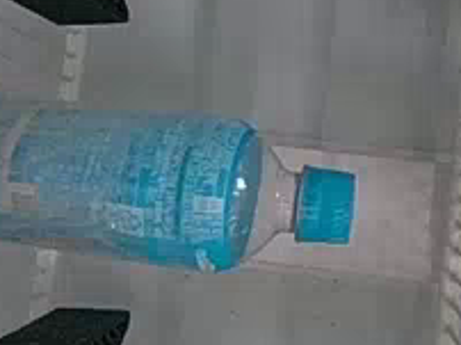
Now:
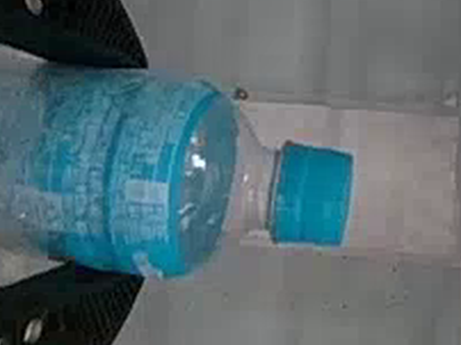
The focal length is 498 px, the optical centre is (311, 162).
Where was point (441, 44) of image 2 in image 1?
[421, 102]
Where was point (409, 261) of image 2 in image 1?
[392, 284]
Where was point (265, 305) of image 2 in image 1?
[267, 320]
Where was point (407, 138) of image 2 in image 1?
[392, 179]
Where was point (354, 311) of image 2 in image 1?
[344, 327]
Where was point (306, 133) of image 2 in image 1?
hidden
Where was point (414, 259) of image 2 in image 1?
[396, 282]
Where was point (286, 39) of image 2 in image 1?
[292, 94]
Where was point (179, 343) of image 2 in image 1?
out of view
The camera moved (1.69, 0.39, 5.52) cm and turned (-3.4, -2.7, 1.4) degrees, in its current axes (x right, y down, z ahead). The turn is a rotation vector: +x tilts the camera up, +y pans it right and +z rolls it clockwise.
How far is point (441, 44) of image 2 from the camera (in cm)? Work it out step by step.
Match in image 1: (421, 102)
Lens distortion: small
With the camera's turn undone = (421, 102) rotated by (3.4, 2.7, -1.4) degrees = (445, 68)
Shift in y = 68 - 44 = 24 px
Pixels from centre = 68 - 162 = -94 px
Depth = (focal length * move down - pixels from centre * move ahead) / shift = (498 * 0.39 - (-94) * 5.52) / 24 = (194.22 - (-518.88)) / 24 = 713.1 / 24 = 29.7 cm
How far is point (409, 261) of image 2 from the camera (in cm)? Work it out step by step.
Match in image 1: (392, 284)
Lens distortion: small
With the camera's turn undone = (392, 284) rotated by (3.4, 2.7, -1.4) degrees = (418, 252)
Shift in x = 418 - 409 = 9 px, too small to triangulate
Estimated depth: about 30.8 cm
